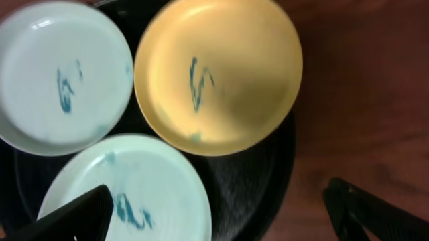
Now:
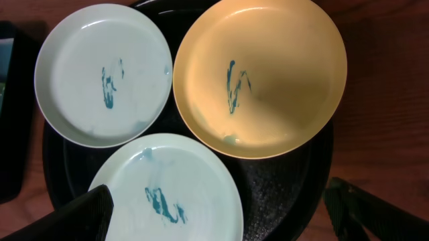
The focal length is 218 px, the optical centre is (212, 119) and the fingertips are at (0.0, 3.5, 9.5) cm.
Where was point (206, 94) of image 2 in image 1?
[169, 93]
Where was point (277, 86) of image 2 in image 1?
[239, 82]
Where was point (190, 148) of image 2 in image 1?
[155, 149]
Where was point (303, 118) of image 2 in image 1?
[264, 113]
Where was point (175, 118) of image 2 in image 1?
[137, 119]
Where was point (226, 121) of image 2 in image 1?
[191, 119]
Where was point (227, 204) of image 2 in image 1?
[195, 206]
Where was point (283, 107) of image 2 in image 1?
[245, 102]
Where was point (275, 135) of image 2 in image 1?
[239, 130]
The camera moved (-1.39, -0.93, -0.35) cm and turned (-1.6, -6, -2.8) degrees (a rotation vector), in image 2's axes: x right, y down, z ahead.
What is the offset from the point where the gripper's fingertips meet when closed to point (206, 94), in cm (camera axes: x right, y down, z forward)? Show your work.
In image 1: (169, 93)
Lens distortion: small
Corrected for the turn = (169, 93) rotated by (1.6, 6, 2.8) degrees = (194, 86)
Disparity in x = 194 - 206 = -12 px
Pixels from centre = 194 - 212 = -18 px
Depth = (focal length * move right - pixels from centre * move ahead) / disparity = (218 * (-1.39) - (-18) * (-0.35)) / (-12) = (-303.02 - 6.3) / (-12) = -309.32 / (-12) = 25.8 cm
Right of the camera = (x - centre x) * depth / focal length = (206 - 212) * 25.8 / 218 = -0.7 cm
Down from the camera = (y - centre y) * depth / focal length = (94 - 119) * 25.8 / 218 = -3.0 cm
From the fingertips = (right, down, depth) - fingertips = (-0.7, -3.0, 25.8) - (0.0, 3.5, 9.5) = (-0.7, -6.5, 16.3) cm
Between the fingers? no
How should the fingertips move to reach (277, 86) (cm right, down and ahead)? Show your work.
In image 1: (239, 82)
Lens distortion: small
Corrected for the turn = (239, 82) rotated by (1.6, 6, 2.8) degrees = (265, 77)
Disparity in x = 265 - 277 = -12 px
Pixels from centre = 265 - 212 = 53 px
Depth = (focal length * move right - pixels from centre * move ahead) / disparity = (218 * (-1.39) - 53 * (-0.35)) / (-12) = (-303.02 - (-18.55)) / (-12) = -284.47 / (-12) = 23.7 cm
Right of the camera = (x - centre x) * depth / focal length = (277 - 212) * 23.7 / 218 = 7.1 cm
Down from the camera = (y - centre y) * depth / focal length = (86 - 119) * 23.7 / 218 = -3.6 cm
From the fingertips = (right, down, depth) - fingertips = (7.1, -3.6, 23.7) - (0.0, 3.5, 9.5) = (7.1, -7.1, 14.2) cm
Between the fingers? no
